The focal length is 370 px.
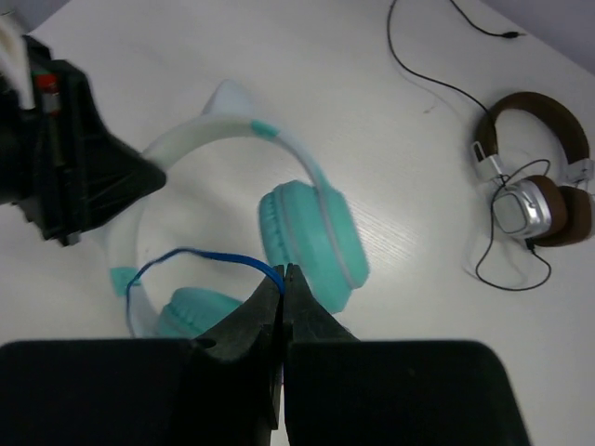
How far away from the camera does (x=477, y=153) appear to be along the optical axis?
462mm

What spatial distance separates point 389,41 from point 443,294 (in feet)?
1.087

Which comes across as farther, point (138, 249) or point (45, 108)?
point (138, 249)

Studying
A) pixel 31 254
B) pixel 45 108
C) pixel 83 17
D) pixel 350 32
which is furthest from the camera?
pixel 350 32

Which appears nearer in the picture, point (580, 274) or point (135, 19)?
point (135, 19)

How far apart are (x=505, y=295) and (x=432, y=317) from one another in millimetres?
106

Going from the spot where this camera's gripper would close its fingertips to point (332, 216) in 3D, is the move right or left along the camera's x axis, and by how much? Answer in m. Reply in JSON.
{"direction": "right", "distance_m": 0.025}

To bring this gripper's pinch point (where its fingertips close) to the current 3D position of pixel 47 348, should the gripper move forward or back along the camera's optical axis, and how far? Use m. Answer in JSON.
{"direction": "back", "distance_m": 0.116}

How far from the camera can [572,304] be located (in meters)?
0.486

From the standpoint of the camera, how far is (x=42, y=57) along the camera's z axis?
7.25 inches

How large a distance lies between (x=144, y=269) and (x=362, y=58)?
36.2cm

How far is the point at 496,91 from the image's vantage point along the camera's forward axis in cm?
49.8

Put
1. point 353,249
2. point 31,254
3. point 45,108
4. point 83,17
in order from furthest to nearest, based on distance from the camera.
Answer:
point 83,17 → point 31,254 → point 353,249 → point 45,108

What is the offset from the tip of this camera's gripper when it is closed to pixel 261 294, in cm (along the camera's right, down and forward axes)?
(-0.6, 0.1, -4.0)

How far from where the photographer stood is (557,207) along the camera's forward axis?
0.415 metres

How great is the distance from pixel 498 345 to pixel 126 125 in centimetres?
51.8

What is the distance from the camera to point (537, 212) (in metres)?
0.416

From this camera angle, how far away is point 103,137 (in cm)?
21.5

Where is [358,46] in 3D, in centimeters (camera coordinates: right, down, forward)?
(7.5, -22.8, 46.5)

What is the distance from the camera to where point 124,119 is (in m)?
0.402

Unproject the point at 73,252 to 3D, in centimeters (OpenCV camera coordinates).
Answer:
(-23.5, 2.8, 38.0)

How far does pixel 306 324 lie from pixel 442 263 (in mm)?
413

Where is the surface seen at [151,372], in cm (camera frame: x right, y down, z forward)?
(-1.3, 1.3, 3.2)

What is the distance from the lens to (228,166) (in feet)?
1.375

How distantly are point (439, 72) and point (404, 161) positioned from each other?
0.135m

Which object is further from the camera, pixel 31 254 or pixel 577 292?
pixel 577 292

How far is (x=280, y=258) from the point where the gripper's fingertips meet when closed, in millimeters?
61
